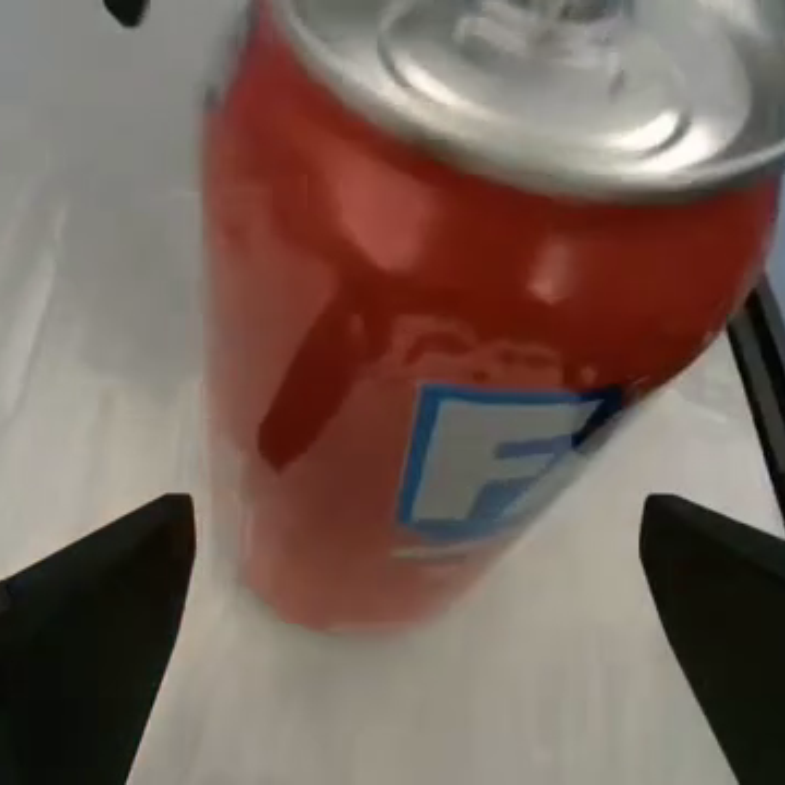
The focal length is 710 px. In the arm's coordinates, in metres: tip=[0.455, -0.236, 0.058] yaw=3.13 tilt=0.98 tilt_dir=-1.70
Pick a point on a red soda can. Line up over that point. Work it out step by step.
Red soda can: pixel (496, 164)
Spot straight below the gripper: (413, 523)
Error right in the picture ≈ -0.010 m (as if seen from straight overhead; perspective puts the point's pixel right of the landing spot)
Error up in the picture ≈ 0.001 m
Picture right, in the arm's axes = (cos(yaw), sin(yaw)) = (cos(3.13), sin(3.13)) = (-1.000, 0.012)
Picture up, in the arm's axes = (-sin(yaw), cos(yaw)) = (-0.012, -1.000)
Move = error right × picture right + error up × picture up = -0.010 × (-1.000, 0.012) + 0.001 × (-0.012, -1.000) = (0.010, -0.001) m
Target = tip + move = (0.455, -0.236) + (0.010, -0.001) = (0.465, -0.237) m
Distance to move = √(0.010² + (-0.001)²) = 0.010 m
Already lined up (within 0.02 m)? 0.010 < 0.02, so yes
